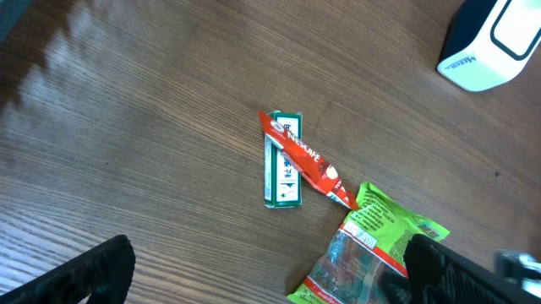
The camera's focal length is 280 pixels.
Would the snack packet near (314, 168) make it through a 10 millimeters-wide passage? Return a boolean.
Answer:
False
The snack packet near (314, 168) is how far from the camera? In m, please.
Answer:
0.283 meters.
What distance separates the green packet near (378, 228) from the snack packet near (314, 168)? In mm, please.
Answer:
110 millimeters.
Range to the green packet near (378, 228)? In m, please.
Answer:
0.314 meters.
